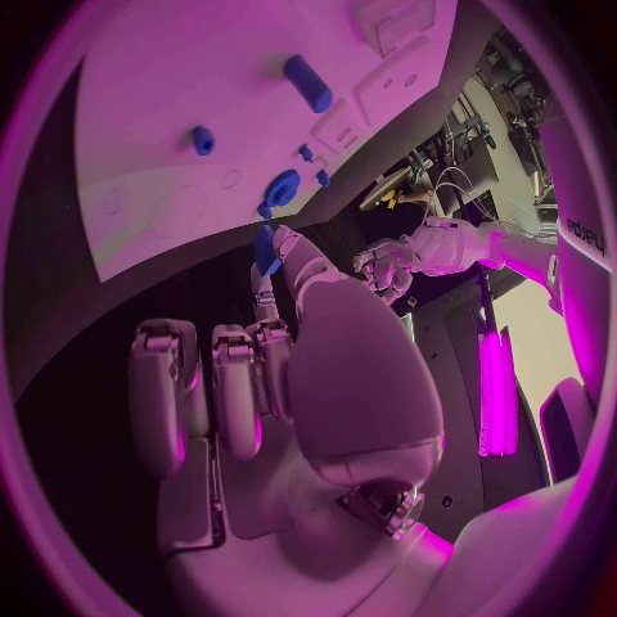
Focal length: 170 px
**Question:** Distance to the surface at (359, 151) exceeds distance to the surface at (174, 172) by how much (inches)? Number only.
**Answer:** 7.4

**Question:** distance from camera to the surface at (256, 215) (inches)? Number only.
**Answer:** 10.8

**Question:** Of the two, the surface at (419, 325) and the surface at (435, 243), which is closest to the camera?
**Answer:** surface at (435, 243)

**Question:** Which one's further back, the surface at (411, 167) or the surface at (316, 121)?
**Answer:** surface at (411, 167)

